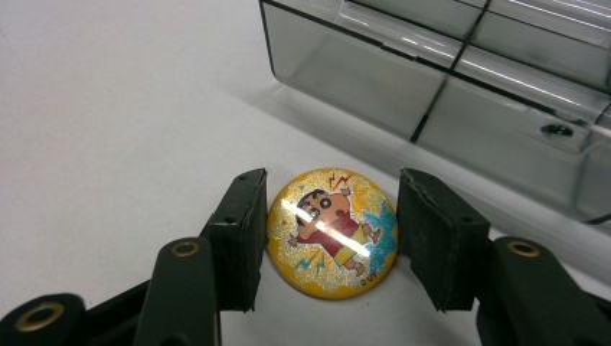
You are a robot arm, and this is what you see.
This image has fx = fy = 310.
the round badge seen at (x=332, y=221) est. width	37 millimeters
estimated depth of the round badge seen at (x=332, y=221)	90 millimeters
